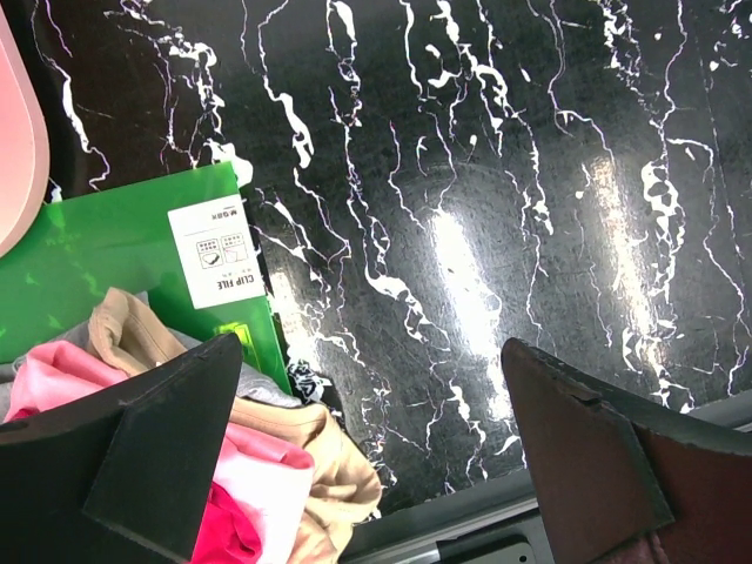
Q1. Right or left — which way should the gripper go to back away from the green packet?
A) right
B) left
A1. A) right

Q2. Could you check if the cloth at (x=264, y=472) is to the left or right of the green packet in this image?
A) left
B) right
A2. B) right

Q3. Relative to the photo, should the cloth at (x=264, y=472) be pushed down or up so it arrives at the white label?
A) up
B) down
A3. A) up

Q4. Keeping the white label fixed, does the gripper need to slide rightward to come in line with it?
A) Yes
B) No
A4. B) No

Q5. Would the gripper's fingertips pass the green packet on a forward move of 35 cm?
A) No
B) Yes
A5. B) Yes

